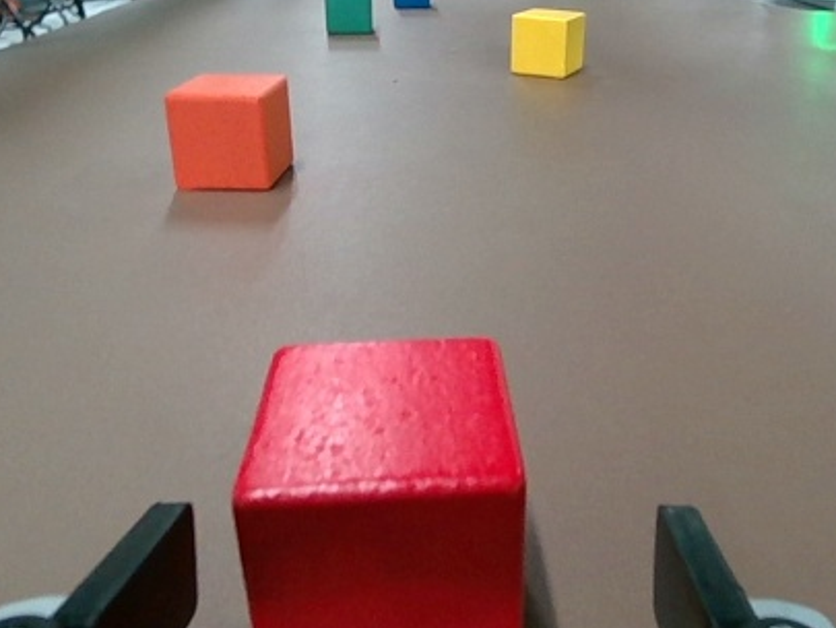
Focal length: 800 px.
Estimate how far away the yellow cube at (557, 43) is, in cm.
66.5
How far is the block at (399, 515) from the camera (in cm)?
13.3
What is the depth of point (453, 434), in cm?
14.4
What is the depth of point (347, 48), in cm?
79.7
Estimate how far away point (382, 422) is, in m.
0.147
